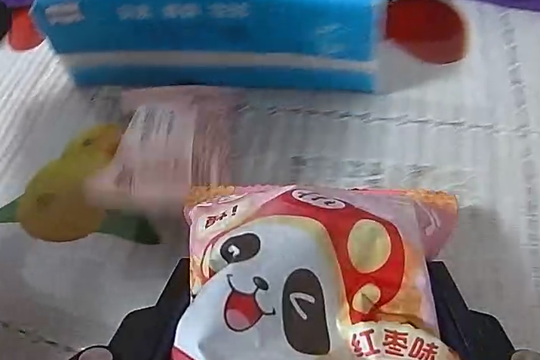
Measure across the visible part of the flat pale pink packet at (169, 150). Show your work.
Actual span ≈ 4.6 cm
Edges: (122, 133), (230, 172)
Apparent span = √((230 - 122)² + (172 - 133)²) = 115 px
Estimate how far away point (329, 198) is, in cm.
9.4
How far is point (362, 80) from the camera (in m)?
0.194
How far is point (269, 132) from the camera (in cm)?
19.5
